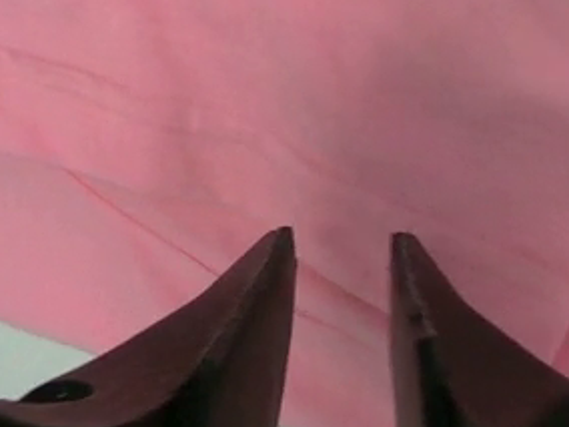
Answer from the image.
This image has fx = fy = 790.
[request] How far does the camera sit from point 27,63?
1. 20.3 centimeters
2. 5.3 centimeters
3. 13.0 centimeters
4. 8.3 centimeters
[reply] 1
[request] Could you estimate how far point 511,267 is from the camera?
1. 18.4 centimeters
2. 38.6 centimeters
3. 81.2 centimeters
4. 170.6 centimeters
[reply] 1
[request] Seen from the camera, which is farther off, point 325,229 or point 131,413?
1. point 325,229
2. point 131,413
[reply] 1
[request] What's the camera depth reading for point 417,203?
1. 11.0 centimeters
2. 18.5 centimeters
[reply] 2
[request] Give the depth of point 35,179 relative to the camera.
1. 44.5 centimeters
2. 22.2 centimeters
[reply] 2
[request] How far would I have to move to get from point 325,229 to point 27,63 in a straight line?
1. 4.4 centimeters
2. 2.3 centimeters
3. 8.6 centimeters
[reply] 3
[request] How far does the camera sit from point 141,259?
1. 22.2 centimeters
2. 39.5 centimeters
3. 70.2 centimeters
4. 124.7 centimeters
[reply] 1
